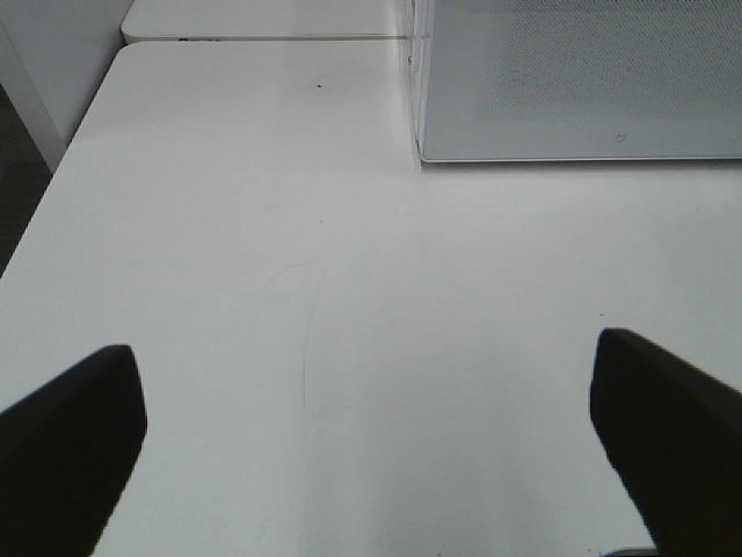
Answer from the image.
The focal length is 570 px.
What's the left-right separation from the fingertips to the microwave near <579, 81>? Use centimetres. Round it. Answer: right by 18 centimetres
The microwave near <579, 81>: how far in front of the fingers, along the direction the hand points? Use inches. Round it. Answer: 15 inches
